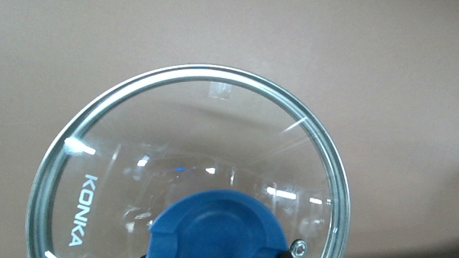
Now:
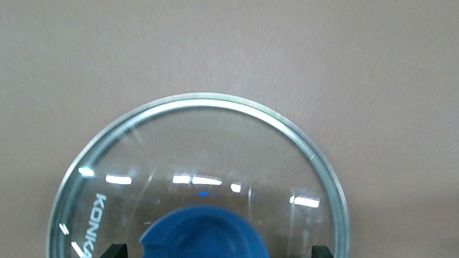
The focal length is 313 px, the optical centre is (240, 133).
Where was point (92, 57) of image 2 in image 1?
[164, 150]
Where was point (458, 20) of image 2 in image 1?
[361, 141]
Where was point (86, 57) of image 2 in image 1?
[160, 149]
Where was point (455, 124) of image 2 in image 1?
[351, 197]
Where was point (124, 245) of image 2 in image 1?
on the gripper
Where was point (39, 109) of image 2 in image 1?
[137, 174]
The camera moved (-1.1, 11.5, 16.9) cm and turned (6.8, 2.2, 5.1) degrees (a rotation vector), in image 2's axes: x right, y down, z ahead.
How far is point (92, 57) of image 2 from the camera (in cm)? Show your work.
Same point in image 1: (164, 150)
Lens distortion: small
Corrected for the turn = (164, 150) rotated by (-6.8, -2.2, -5.1) degrees = (153, 195)
Disparity in y = 195 - 57 = 138 px
Pixels from centre = 195 - 133 = 62 px
Depth = (focal length · move down - pixels from centre · move ahead) / disparity = (313 · 11.5 - 62 · 16.9) / 138 = (3599.5 - 1047.8) / 138 = 2551.7 / 138 = 18.5 cm
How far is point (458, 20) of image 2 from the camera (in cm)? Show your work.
Same point in image 1: (361, 141)
Lens distortion: small
Corrected for the turn = (361, 141) rotated by (-6.8, -2.2, -5.1) degrees = (350, 168)
Disparity in y = 168 - 20 = 148 px
Pixels from centre = 168 - 133 = 35 px
Depth = (focal length · move down - pixels from centre · move ahead) / disparity = (313 · 11.5 - 35 · 16.9) / 148 = (3599.5 - 591.5) / 148 = 3008 / 148 = 20.3 cm
